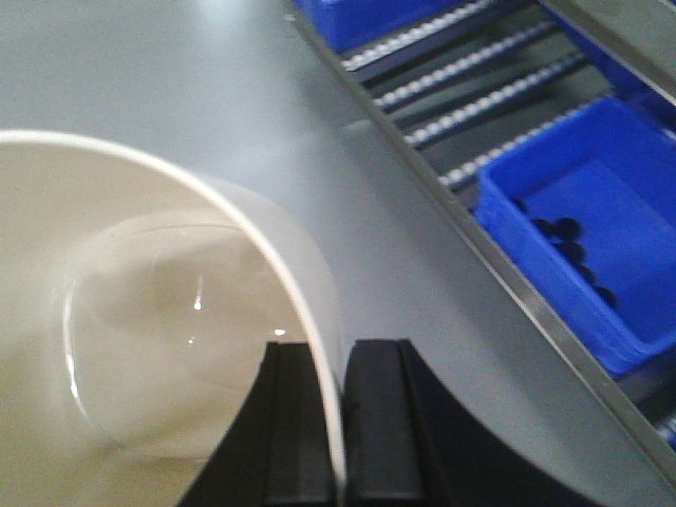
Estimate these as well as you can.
**the white bin seen at (160, 318) vs point (318, 295), which is further away**
the white bin seen at (160, 318)

**Point (175, 322) or point (131, 116), farther from camera?**
point (131, 116)

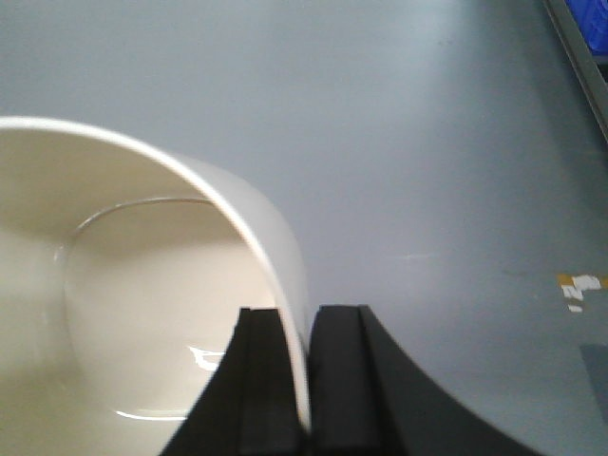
**the grey floor seen at (427, 143) vs the white bin seen at (123, 284), which is further away**
the grey floor

**Point (516, 52) or point (395, 389), farther from camera?**
point (516, 52)

